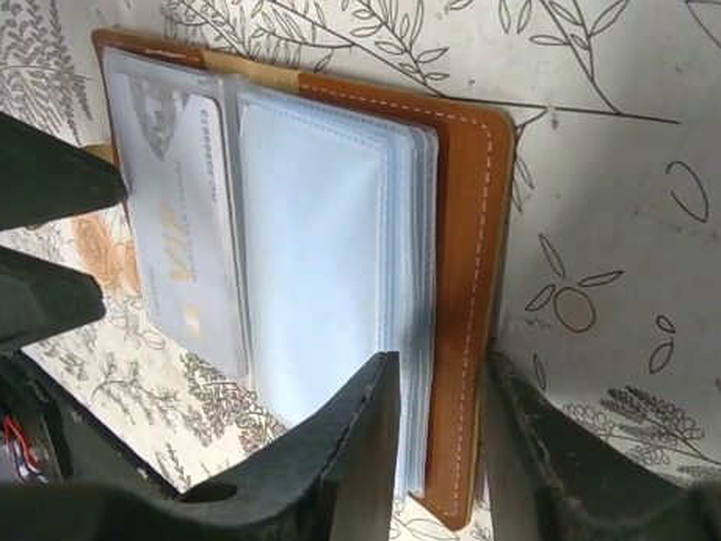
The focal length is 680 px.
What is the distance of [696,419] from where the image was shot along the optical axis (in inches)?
4.55

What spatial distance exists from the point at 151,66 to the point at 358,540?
15.4 centimetres

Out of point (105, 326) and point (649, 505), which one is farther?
point (105, 326)

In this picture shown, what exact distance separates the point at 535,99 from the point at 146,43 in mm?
136

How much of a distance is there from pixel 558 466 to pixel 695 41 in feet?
0.217

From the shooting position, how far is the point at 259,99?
16.5 cm

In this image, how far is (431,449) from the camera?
0.165m

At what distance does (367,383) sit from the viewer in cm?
12.1

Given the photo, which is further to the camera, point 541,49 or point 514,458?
point 541,49

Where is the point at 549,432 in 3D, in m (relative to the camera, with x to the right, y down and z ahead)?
(0.027, 0.023, 0.093)

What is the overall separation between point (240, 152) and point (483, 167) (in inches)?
2.84

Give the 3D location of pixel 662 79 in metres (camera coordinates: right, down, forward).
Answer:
(0.048, -0.030, 0.102)

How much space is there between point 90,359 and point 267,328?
0.653ft

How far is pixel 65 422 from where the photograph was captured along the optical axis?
430mm

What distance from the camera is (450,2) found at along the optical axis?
0.128 meters

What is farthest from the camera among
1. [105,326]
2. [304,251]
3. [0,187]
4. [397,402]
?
[105,326]

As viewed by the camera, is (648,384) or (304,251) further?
(304,251)

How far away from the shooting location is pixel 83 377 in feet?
1.222

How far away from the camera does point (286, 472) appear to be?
0.272 ft

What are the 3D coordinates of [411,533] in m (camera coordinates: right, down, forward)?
(0.015, 0.077, 0.196)

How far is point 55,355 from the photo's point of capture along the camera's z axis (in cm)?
39.7

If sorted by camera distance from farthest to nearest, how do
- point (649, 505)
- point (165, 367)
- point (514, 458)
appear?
point (165, 367) → point (514, 458) → point (649, 505)

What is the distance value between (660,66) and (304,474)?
80 mm
